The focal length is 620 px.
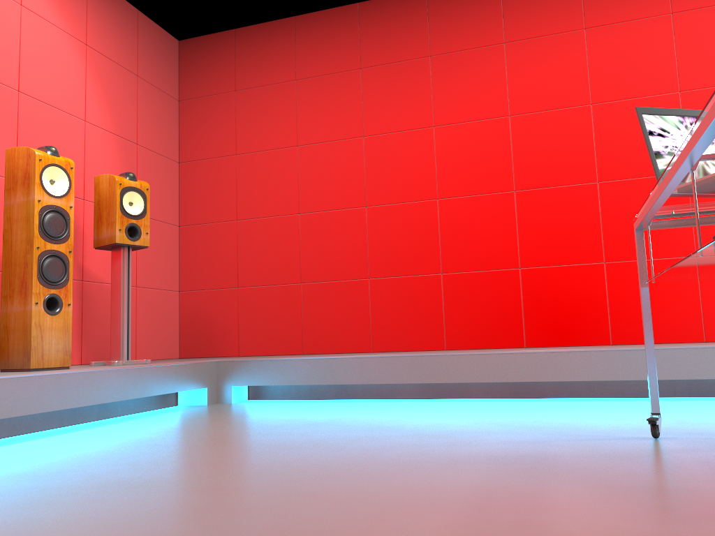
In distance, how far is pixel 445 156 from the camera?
4139 millimetres

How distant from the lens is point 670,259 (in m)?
3.65

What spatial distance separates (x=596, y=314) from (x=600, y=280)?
21 centimetres

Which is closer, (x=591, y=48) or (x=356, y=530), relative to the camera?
(x=356, y=530)

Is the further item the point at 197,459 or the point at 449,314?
the point at 449,314

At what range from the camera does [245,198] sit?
458 centimetres

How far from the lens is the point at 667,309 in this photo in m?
3.63

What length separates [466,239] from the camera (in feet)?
13.2

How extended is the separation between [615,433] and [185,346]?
11.0 ft

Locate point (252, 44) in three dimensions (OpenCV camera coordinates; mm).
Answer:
(-797, -1697, 4695)

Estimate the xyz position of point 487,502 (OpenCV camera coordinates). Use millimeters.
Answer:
(258, 469, 1235)

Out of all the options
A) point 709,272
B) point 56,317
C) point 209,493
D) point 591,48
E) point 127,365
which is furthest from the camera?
point 591,48

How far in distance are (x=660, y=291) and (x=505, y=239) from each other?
0.95 m

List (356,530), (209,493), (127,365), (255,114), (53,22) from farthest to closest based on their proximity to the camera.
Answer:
(255,114) → (53,22) → (127,365) → (209,493) → (356,530)

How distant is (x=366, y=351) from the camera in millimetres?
4173

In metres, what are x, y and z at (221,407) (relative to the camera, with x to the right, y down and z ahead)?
(-0.73, 0.75, 3.34)

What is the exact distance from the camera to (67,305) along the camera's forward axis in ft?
9.47

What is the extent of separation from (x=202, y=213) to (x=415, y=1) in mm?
2167

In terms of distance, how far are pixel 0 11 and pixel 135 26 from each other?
119cm

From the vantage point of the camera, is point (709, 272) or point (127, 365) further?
point (127, 365)

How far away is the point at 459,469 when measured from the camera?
5.11ft

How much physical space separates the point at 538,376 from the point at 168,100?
3393 millimetres

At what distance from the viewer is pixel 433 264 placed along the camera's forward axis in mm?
4086
